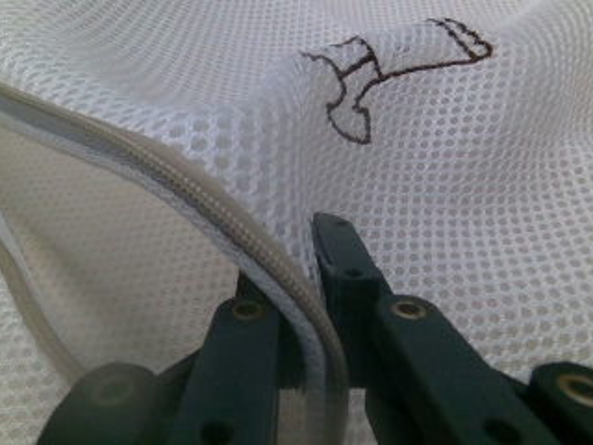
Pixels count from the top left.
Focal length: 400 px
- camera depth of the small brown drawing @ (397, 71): 181mm
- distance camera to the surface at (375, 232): 167mm
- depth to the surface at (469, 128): 180mm
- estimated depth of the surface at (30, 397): 117mm
